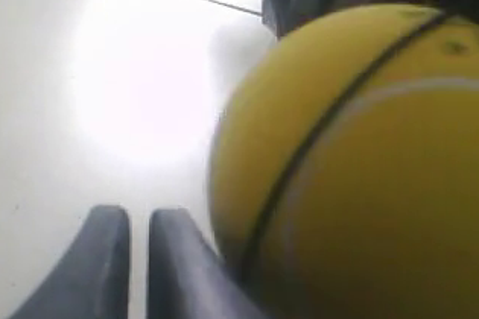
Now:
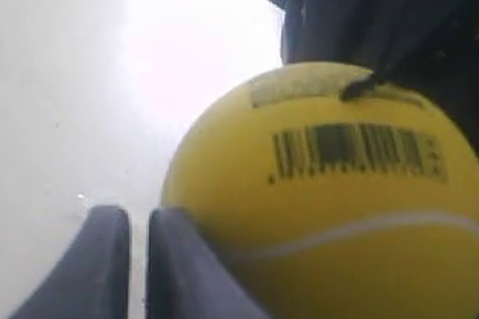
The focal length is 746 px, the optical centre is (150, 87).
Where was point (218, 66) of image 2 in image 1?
[175, 127]
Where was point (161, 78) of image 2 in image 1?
[120, 144]
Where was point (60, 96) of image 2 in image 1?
[16, 174]
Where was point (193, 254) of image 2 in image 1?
on the gripper
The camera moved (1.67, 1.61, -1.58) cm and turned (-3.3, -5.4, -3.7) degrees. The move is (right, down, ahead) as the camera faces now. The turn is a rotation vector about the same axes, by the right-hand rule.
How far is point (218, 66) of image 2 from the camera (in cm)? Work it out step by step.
Same point in image 1: (175, 127)
Lens distortion: small
Without the rotation = (175, 127) rotated by (3.3, 5.4, 3.7) degrees = (244, 88)
Shift in x = 244 − 218 = 26 px
Pixels from centre = 244 − 150 = 94 px
Depth = (focal length × move right − pixels from centre × move ahead) / shift = (746 × 1.67 − 94 × (-1.58)) / 26 = (1245.82 − (-148.52)) / 26 = 1394.34 / 26 = 53.6 cm
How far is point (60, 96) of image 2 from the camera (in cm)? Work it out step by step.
Same point in image 1: (16, 174)
Lens distortion: small
Without the rotation = (16, 174) rotated by (3.3, 5.4, 3.7) degrees = (84, 123)
Shift in y = 123 − 96 = 27 px
Pixels from centre = 123 − 87 = 36 px
Depth = (focal length × move down − pixels from centre × move ahead) / shift = (746 × 1.61 − 36 × (-1.58)) / 27 = (1201.06 − (-56.88)) / 27 = 1257.94 / 27 = 46.6 cm
